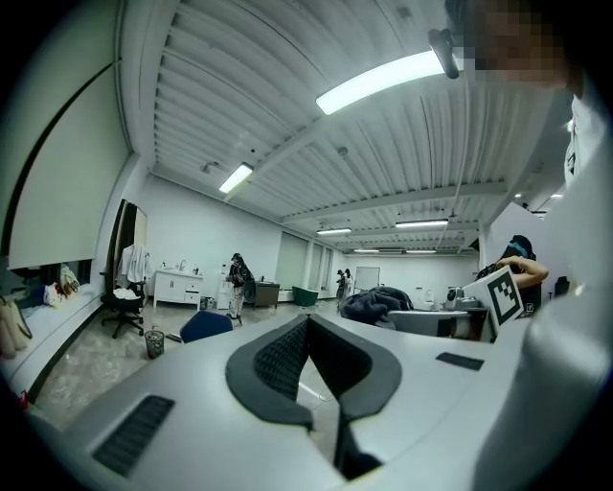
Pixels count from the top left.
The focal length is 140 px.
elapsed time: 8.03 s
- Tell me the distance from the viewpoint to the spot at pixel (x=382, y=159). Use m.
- 1.77 m
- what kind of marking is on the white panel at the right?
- black and white square fiducial-style pattern
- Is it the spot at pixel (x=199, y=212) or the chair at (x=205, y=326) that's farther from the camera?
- the spot at pixel (x=199, y=212)
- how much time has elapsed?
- 8.03 s
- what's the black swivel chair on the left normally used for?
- It's for sitting on, usually at a desk.
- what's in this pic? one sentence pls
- A fisheye view from a gripper of a large white room with a ribbed ceiling, strip lights, furniture along the walls and a few people.
